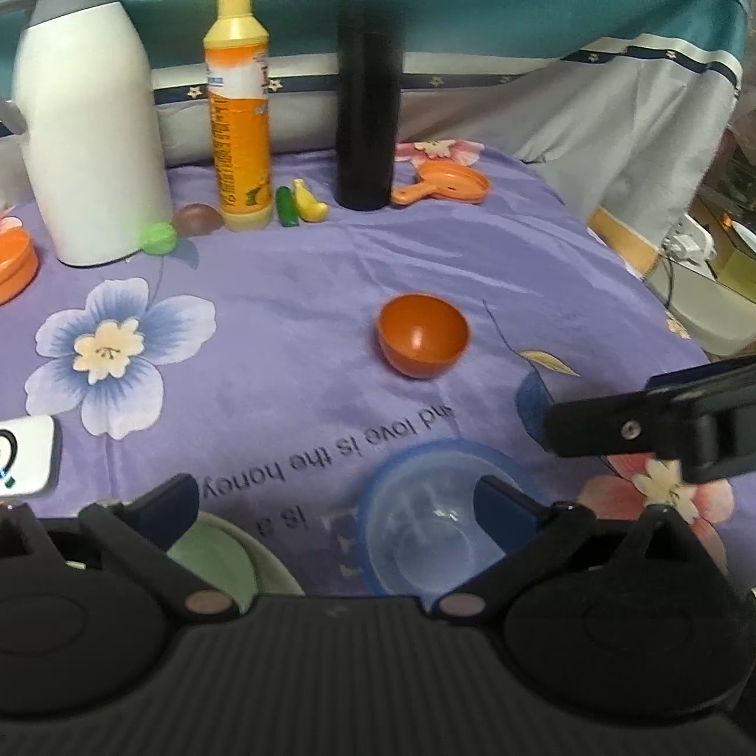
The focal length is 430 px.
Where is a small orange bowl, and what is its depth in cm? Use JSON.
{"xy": [421, 334], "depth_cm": 31.9}
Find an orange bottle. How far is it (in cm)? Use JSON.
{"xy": [239, 117], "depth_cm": 32.3}
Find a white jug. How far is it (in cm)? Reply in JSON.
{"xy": [88, 128], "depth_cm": 28.6}
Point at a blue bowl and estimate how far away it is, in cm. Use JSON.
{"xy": [422, 523], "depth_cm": 24.2}
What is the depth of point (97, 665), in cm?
4.1
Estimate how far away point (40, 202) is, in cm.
33.2
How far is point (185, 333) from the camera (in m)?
0.332
